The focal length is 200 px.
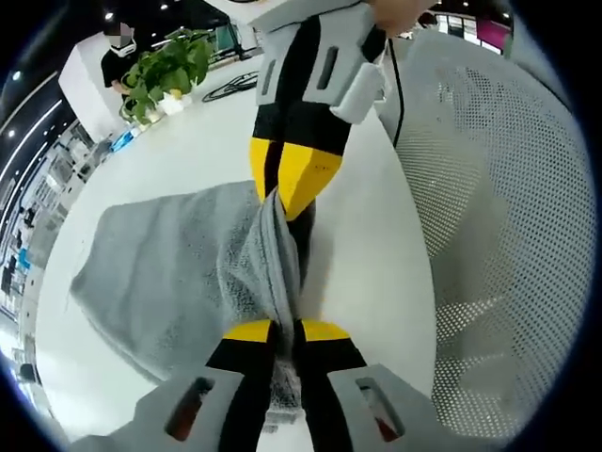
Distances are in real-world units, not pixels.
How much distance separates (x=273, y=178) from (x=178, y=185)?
19.6 cm

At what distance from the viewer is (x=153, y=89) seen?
37.3 cm

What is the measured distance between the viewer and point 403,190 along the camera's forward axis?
0.548 ft

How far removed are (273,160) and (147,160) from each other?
0.408m

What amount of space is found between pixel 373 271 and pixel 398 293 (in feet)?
0.080

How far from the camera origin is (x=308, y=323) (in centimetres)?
10.0

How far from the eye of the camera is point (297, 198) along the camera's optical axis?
0.105 metres

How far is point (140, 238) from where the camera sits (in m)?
0.179

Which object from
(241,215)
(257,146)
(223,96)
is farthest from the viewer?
(223,96)

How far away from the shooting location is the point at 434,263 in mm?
126

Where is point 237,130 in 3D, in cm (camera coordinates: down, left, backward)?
(-16.3, 9.5, -29.2)

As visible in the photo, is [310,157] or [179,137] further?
[179,137]

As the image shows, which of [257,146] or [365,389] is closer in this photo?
[365,389]

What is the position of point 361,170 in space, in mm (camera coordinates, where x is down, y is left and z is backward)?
(-59, -68, -190)

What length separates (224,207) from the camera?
0.175 metres

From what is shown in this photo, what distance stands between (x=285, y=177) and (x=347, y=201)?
8.6cm

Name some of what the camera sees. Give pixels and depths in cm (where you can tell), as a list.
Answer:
- white mesh chair (508, 188)
- white table (188, 141): 32.1 cm

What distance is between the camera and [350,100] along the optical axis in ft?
0.236
